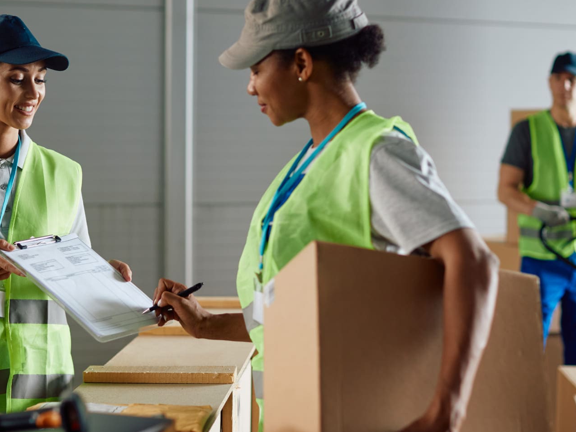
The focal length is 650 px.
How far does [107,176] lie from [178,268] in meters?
0.71

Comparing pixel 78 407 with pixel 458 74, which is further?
pixel 458 74

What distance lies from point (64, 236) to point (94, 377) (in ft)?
1.27

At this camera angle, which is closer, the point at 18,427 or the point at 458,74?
the point at 18,427

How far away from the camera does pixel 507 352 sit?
1.13 meters

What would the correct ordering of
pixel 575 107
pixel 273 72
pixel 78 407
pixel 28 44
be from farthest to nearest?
pixel 575 107 > pixel 28 44 > pixel 273 72 > pixel 78 407

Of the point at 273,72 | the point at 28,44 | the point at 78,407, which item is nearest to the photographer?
the point at 78,407

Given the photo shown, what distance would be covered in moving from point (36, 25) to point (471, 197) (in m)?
2.99

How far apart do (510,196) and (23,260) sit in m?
2.83

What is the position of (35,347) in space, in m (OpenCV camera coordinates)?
(-0.64, 0.33, 1.60)

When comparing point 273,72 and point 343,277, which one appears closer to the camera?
point 343,277

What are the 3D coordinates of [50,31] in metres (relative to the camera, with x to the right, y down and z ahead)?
(-1.39, -1.09, 3.73)

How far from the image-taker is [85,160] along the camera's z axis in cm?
386

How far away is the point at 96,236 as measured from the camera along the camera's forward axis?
12.9ft

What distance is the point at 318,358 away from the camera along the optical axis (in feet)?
3.15

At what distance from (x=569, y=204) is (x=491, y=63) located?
1320 millimetres

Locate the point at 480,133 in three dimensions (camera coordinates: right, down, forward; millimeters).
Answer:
(1300, -561, 4453)

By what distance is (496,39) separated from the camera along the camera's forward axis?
4.42 m

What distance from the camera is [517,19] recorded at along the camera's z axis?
444 cm

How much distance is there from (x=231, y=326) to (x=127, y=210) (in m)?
2.58

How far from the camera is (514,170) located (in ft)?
11.9

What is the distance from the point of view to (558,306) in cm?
396

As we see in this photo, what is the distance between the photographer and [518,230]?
404 centimetres
